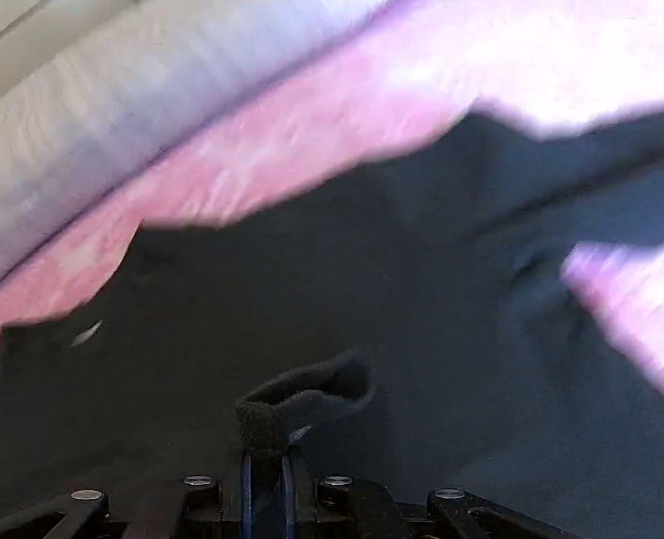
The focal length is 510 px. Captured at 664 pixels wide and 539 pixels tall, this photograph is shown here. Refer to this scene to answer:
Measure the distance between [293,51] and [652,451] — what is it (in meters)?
0.49

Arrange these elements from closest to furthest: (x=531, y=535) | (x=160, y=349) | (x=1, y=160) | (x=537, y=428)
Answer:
(x=531, y=535), (x=537, y=428), (x=160, y=349), (x=1, y=160)

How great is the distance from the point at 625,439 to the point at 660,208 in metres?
0.15

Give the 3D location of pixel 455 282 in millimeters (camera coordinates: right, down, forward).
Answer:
(68, 6, 275)

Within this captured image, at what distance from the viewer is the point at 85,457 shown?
0.914 ft

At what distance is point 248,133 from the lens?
49.4 cm

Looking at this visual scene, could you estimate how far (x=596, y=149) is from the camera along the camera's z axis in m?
0.31

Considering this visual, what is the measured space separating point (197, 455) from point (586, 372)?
0.628ft

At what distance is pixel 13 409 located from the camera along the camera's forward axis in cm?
33.6

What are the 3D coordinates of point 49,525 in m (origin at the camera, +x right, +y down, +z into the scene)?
(-0.048, 0.043, 0.071)

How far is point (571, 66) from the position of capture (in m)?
0.40

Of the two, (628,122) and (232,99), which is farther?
(232,99)

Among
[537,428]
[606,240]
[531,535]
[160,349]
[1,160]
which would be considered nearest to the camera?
[531,535]

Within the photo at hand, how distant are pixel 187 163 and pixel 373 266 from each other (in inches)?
10.80

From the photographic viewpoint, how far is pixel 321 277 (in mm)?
315

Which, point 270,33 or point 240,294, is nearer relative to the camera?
point 240,294

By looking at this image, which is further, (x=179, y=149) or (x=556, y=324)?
(x=179, y=149)

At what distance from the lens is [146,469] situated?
0.763ft

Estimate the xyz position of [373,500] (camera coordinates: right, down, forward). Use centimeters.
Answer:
(0.8, 4.2, 8.8)

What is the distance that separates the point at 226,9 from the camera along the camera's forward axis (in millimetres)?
516

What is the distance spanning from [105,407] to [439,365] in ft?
0.71

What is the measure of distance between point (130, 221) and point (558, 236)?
37.2 cm

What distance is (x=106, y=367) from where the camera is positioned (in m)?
0.33
